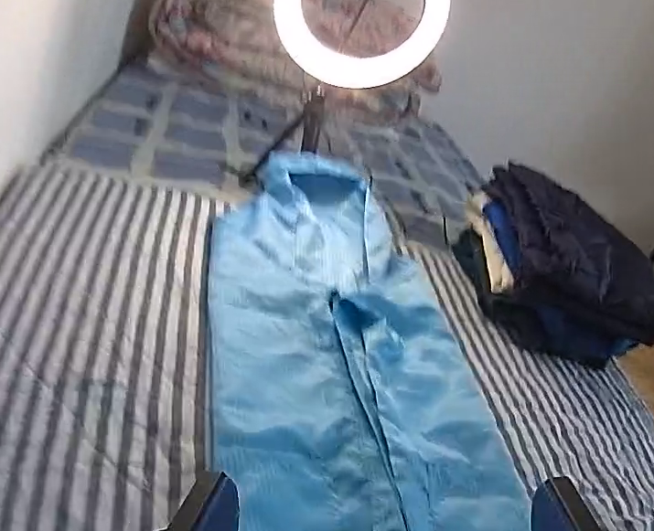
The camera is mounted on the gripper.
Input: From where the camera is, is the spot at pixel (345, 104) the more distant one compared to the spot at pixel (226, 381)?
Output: Yes.
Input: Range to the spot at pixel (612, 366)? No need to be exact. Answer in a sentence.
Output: Measured from the camera, the spot at pixel (612, 366) is 88 centimeters away.
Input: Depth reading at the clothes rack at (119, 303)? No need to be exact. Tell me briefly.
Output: I can't spot any clothes rack.
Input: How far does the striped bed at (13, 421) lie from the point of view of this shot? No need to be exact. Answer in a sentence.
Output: The distance between the camera and the striped bed at (13, 421) comes out to 40 centimeters.
